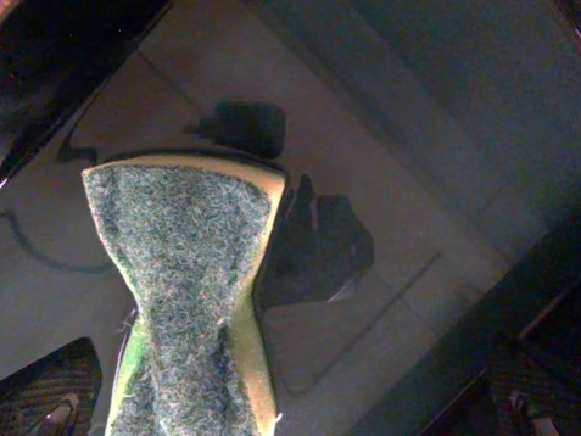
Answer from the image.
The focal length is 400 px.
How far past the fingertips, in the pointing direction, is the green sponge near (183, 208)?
2.7 cm

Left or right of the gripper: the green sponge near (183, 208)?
left

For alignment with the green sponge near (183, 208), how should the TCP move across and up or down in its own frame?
left 3.0 cm, up 2.7 cm

